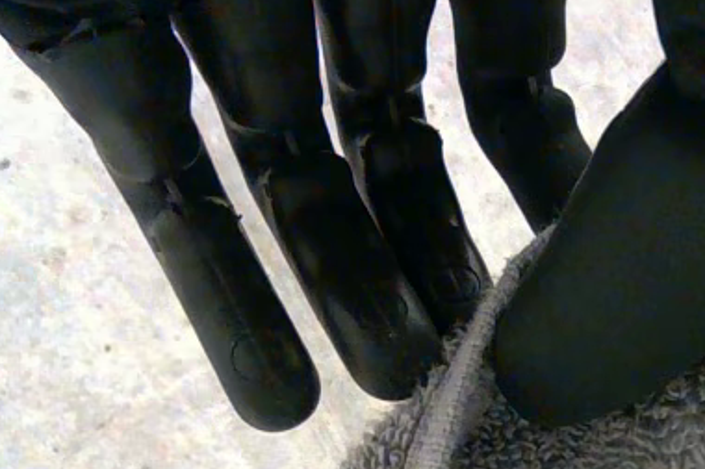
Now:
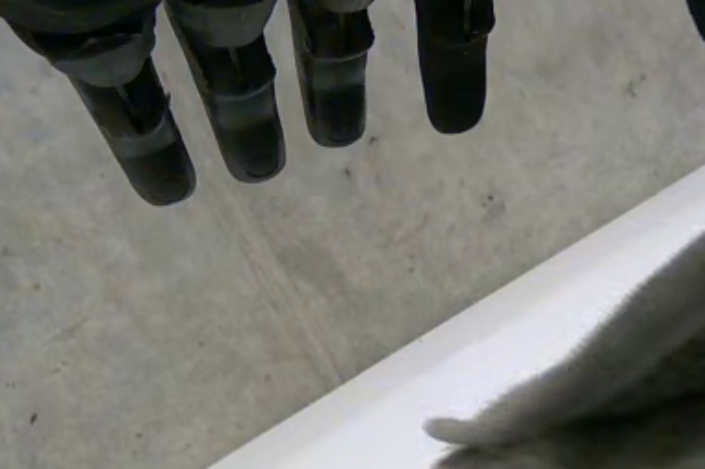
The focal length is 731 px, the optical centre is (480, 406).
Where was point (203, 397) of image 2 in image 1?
out of view
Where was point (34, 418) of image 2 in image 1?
out of view
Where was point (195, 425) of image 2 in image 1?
out of view
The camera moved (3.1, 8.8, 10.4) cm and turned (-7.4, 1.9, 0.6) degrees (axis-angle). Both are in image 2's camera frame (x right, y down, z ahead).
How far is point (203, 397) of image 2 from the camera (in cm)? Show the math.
Same point in image 1: out of view, so can't triangulate
Depth by eye ≈ 58.8 cm
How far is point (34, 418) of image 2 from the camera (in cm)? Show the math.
Same point in image 1: out of view, so can't triangulate
Depth by eye ≈ 54.0 cm
